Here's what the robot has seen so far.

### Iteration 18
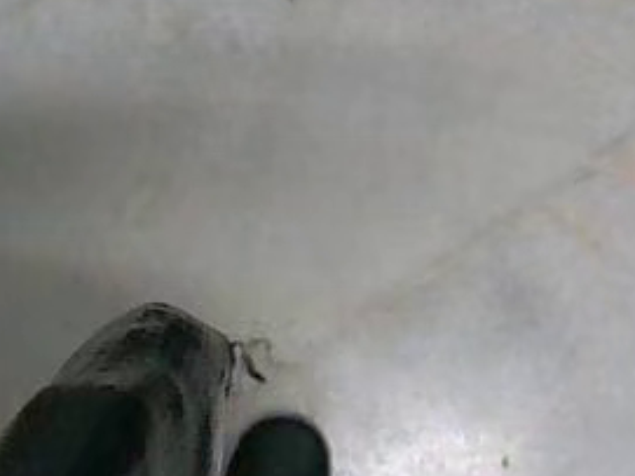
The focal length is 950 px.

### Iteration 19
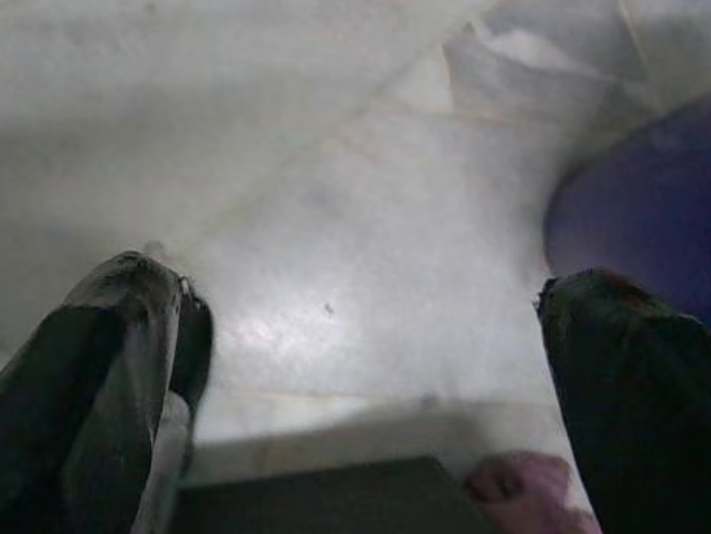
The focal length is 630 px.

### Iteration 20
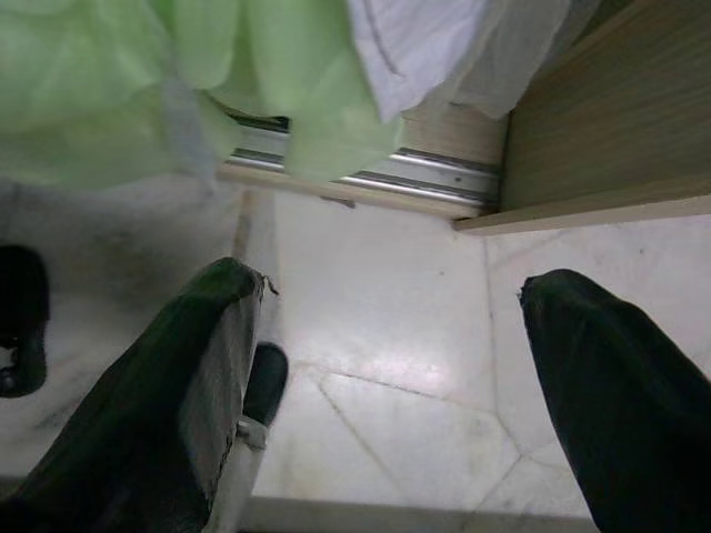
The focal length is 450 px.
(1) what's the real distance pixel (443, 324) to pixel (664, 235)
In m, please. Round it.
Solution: 0.39 metres
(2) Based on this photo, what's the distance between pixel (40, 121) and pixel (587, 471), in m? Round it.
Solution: 0.30 metres
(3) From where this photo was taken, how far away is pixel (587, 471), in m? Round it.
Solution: 0.08 metres
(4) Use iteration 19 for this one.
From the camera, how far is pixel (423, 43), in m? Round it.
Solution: 0.63 metres
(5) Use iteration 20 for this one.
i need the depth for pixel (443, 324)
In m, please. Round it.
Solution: 0.66 metres
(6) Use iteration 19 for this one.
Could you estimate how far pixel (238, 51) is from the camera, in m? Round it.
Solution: 0.60 metres
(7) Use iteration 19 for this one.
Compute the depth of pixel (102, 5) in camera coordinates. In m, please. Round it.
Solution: 0.57 metres
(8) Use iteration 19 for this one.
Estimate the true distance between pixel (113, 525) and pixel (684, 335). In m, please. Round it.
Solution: 0.07 metres
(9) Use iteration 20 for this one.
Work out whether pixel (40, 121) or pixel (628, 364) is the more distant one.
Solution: Pixel (40, 121)
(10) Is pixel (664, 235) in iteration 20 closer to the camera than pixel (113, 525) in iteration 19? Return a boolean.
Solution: False
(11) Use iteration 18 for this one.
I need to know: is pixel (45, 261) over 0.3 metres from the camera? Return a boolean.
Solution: True
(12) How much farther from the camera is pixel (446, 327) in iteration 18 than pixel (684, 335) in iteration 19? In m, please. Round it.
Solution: 0.55 metres
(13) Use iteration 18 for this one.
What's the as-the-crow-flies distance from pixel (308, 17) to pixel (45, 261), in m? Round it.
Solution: 0.23 metres
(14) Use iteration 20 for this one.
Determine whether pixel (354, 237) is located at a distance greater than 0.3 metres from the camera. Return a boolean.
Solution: True
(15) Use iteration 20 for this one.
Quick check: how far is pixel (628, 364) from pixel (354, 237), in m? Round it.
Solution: 0.57 metres
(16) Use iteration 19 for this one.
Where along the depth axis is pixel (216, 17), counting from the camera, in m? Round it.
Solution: 0.59 metres
